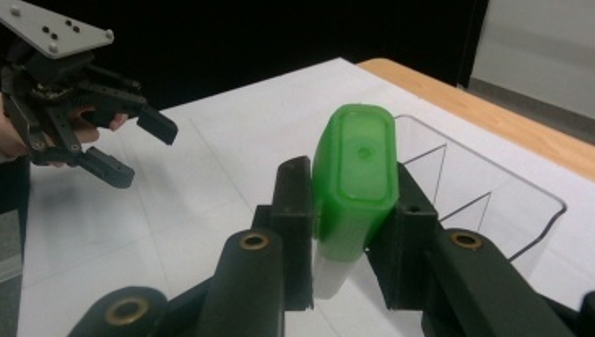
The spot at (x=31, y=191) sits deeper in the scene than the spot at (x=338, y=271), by 286 millimetres.
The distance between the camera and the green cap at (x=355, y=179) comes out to 80 millimetres.
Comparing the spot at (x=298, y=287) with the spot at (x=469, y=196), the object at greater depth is the spot at (x=469, y=196).
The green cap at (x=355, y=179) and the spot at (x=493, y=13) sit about 1993 millimetres from each other.
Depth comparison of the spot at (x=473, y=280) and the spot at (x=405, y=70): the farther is the spot at (x=405, y=70).
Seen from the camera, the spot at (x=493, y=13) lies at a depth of 1671 millimetres.
